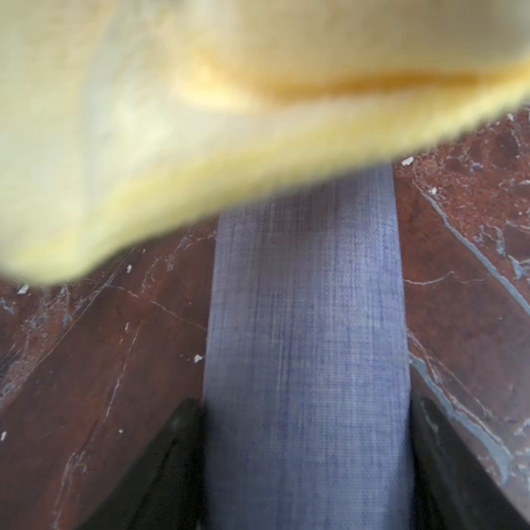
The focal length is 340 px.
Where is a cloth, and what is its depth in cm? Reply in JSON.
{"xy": [306, 391], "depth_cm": 8.5}
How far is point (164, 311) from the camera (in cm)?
15.5
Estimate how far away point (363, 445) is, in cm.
8.2
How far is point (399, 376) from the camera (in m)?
0.09
